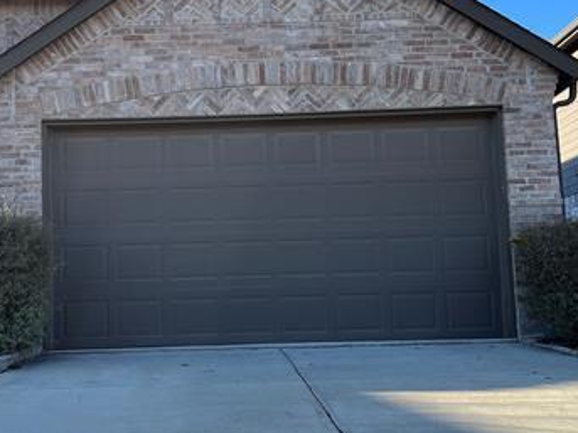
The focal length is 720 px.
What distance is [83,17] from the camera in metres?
9.10

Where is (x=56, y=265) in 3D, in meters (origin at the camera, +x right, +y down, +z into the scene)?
(-2.82, 0.59, 8.54)

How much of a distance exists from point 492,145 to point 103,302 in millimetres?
5446

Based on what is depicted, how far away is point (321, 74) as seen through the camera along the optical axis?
31.3 feet

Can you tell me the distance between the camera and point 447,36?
9807 mm

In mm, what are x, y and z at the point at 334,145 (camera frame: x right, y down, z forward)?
(578, -925, 9627)

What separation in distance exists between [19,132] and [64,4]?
8.57ft

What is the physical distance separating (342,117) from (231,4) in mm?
2102

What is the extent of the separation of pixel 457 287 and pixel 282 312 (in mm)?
2254

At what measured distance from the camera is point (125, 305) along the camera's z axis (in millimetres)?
9059

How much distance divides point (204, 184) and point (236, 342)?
207 centimetres

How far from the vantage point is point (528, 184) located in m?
9.62

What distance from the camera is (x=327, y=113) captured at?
9.49m

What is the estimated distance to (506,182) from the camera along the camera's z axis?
9583mm

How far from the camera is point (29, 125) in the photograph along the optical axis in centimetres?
903

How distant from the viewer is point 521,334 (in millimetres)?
9374

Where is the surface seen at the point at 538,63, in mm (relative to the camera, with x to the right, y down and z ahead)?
(3190, -1980, 9843)

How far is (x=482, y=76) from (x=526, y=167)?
4.27 feet
